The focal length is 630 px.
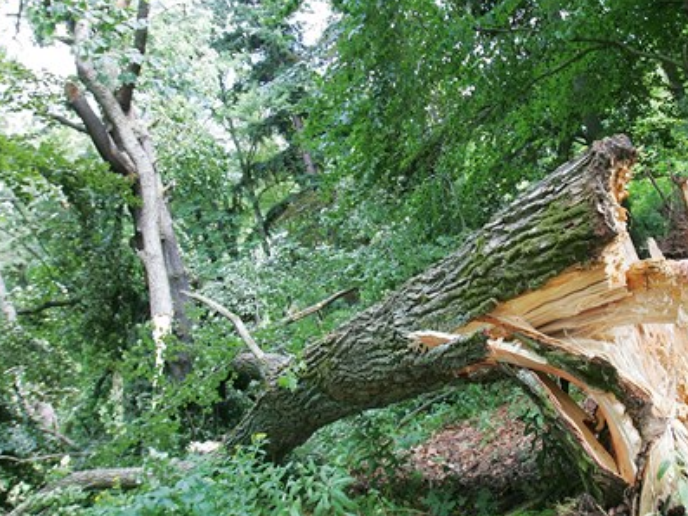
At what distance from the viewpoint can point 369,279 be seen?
7.28 metres

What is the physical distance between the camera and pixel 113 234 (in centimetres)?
997

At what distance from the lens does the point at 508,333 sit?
3.06 metres

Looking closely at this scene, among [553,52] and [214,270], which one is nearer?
[553,52]

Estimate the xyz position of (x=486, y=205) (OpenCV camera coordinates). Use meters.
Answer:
(1.71, -0.64, 7.40)

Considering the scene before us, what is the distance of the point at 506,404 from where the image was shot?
5.88 meters

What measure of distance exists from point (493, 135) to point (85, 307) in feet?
21.9

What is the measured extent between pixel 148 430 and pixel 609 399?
4383mm

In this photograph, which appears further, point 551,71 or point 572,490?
point 551,71

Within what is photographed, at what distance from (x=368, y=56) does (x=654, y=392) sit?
189 inches

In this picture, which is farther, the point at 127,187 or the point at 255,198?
the point at 255,198

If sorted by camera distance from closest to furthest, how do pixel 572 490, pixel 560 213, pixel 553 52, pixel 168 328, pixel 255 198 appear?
1. pixel 560 213
2. pixel 572 490
3. pixel 553 52
4. pixel 168 328
5. pixel 255 198

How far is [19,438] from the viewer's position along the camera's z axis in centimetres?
730

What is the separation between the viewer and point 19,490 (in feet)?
24.1

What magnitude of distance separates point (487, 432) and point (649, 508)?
8.49 feet

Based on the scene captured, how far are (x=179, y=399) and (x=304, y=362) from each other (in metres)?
2.03

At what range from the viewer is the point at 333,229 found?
9.50 m

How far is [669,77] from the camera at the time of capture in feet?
26.3

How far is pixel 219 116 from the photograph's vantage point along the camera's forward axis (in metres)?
17.2

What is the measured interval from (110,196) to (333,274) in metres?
3.95

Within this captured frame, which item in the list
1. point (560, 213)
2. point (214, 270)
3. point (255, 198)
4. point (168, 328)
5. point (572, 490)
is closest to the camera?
point (560, 213)

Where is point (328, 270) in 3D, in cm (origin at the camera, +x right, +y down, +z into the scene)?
(-18, 16, 801)

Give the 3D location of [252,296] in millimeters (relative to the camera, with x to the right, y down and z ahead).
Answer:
(-1212, 524, 8608)
